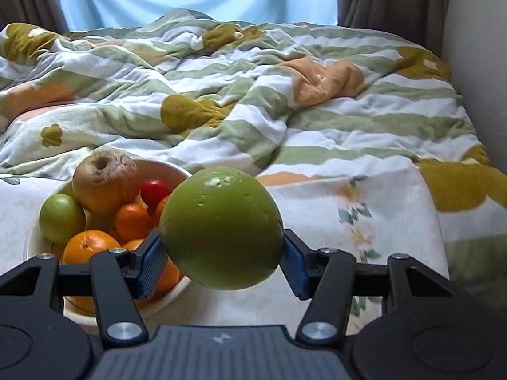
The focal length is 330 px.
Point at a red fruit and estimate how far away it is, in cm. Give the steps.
Position in the image: (152, 191)
Opposite edges: (142, 200), (163, 182)
Size in the image = sqrt((163 - 142)^2 + (200 - 182)^2) = 28 px
Actual size ≈ 2.8 cm
Depth = focal length * actual size / size in the image = 330 * 2.8 / 28 = 33.0 cm
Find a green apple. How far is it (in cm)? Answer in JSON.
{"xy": [221, 223], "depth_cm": 11.3}
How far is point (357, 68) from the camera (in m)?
0.80
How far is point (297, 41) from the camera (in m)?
1.01
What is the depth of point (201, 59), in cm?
102.2
